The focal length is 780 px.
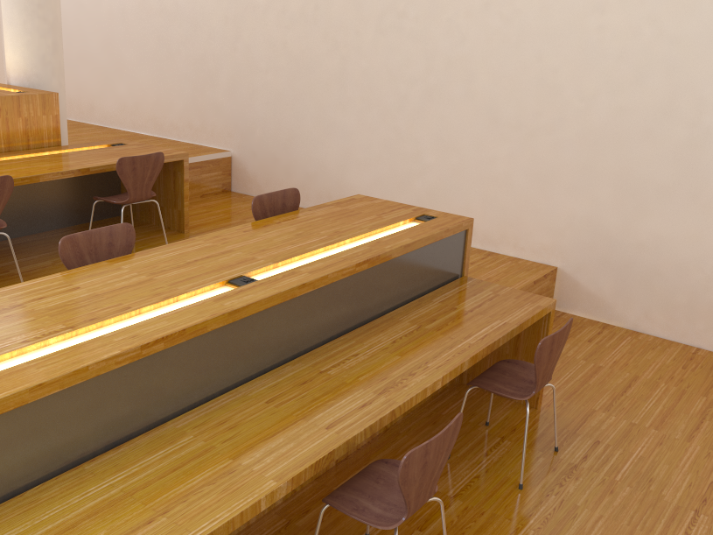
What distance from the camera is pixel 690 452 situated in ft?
12.5

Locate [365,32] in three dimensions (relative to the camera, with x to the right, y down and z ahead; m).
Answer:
(0.07, -1.81, 5.96)

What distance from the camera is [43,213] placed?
218 inches

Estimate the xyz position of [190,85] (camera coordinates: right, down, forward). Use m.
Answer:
(-1.55, -1.70, 7.17)

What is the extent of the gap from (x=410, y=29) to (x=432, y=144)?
0.86m

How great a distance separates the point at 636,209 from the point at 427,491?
3178 millimetres

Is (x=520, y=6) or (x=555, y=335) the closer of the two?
(x=555, y=335)

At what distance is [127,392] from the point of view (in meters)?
2.42

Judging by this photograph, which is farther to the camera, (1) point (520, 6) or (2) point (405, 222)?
(1) point (520, 6)

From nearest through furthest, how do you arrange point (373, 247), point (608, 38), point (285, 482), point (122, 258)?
1. point (285, 482)
2. point (122, 258)
3. point (373, 247)
4. point (608, 38)

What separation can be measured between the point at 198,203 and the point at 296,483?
4.61 metres

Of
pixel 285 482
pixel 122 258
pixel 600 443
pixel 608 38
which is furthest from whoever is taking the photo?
pixel 608 38

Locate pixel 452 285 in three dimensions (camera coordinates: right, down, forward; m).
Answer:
(0.50, 0.09, 4.09)

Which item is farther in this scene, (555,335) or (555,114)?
(555,114)

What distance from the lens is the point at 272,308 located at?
2.94 metres

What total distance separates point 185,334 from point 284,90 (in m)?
4.34

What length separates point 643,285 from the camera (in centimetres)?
518

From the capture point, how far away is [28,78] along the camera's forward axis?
579cm

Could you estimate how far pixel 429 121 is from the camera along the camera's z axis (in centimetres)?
581

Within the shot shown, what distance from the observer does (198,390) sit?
2695 mm

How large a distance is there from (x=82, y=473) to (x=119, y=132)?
5.98 m

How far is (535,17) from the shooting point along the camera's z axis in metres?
5.18

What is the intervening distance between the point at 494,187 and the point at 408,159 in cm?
74
